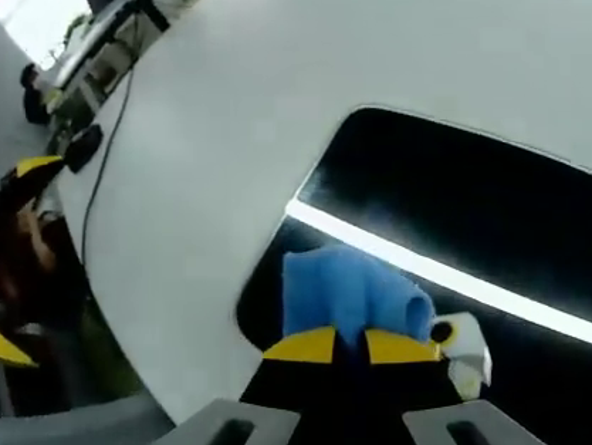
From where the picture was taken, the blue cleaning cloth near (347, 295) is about 4.5 inches away.
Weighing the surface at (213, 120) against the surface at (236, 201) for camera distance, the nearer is the surface at (236, 201).
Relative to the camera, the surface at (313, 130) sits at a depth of 7.7 inches.
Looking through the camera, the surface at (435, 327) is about 4.5 inches away.
